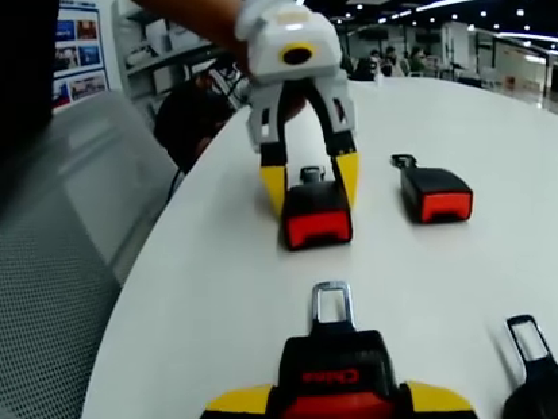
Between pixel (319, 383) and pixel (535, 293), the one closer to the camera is pixel (319, 383).
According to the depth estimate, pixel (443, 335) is 121 millimetres from the camera.
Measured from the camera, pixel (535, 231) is 171 millimetres away.
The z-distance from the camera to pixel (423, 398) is 72 millimetres.
